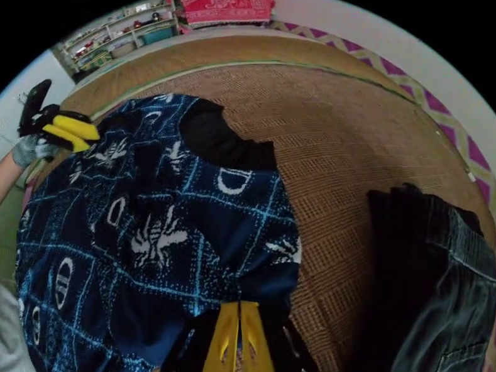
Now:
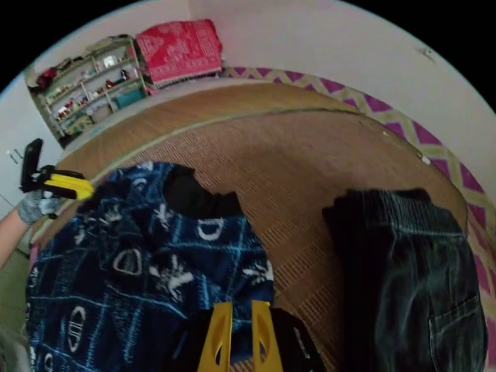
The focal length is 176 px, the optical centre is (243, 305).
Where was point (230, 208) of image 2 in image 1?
[262, 162]
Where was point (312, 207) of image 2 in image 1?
[357, 184]
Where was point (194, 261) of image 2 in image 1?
[206, 218]
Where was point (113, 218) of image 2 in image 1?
[115, 155]
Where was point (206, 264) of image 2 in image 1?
[222, 224]
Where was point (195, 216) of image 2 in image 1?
[216, 162]
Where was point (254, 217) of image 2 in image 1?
[291, 178]
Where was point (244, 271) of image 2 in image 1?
[268, 244]
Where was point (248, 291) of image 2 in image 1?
[267, 270]
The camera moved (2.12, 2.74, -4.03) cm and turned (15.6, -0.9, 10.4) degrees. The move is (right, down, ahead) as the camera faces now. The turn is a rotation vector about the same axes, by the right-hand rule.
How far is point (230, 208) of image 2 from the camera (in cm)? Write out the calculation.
In image 1: (262, 162)
Lens distortion: too large to triangulate
Depth ≈ 27.0 cm
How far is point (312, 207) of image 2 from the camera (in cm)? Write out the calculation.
In image 1: (357, 184)
Lens distortion: too large to triangulate
Depth ≈ 29.1 cm
